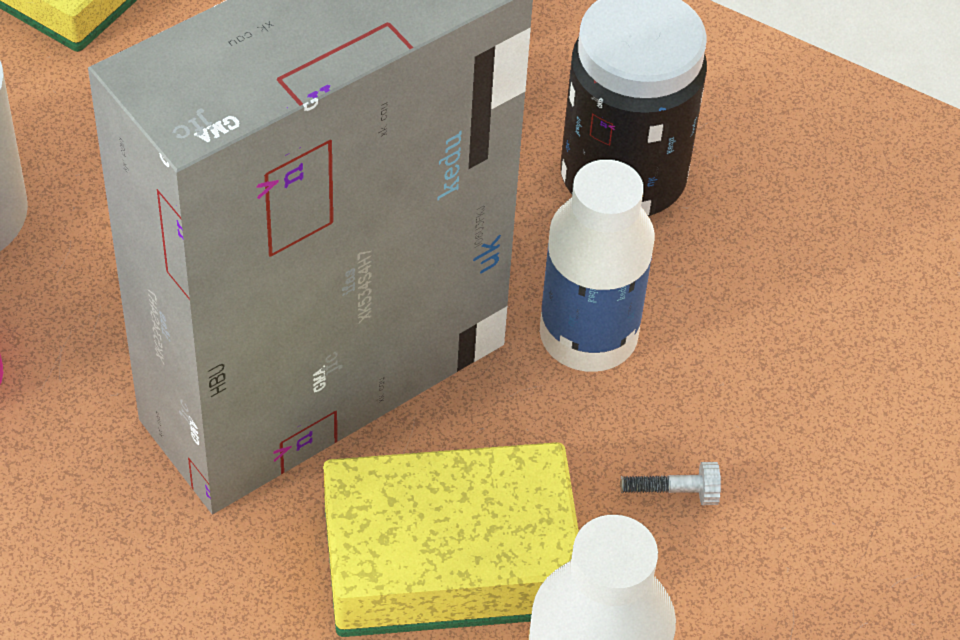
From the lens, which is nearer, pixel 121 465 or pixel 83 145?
pixel 121 465

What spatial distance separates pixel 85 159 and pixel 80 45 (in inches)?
2.80

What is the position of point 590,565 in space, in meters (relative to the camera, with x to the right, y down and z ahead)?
(0.039, 0.087, 0.808)

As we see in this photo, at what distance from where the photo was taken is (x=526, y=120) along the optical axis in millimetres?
1145

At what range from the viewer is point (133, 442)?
1.024m

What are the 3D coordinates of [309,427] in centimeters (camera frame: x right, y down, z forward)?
(-7.5, 4.7, 100.2)

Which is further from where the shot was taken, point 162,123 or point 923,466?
point 923,466

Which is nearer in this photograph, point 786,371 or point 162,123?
point 162,123

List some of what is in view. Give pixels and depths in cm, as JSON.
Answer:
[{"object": "jar", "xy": [636, 94], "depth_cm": 103.5}, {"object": "bolt", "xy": [679, 483], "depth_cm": 100.7}]

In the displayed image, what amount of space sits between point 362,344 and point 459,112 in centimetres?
12.9

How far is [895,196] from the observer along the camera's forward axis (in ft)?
3.693

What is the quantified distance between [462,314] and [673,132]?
135 millimetres

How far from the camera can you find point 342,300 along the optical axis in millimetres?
945

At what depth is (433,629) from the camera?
0.973 meters

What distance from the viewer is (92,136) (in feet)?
3.700

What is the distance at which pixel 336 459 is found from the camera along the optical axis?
98.1cm

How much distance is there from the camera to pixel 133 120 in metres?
0.827

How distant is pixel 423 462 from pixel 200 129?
0.710ft
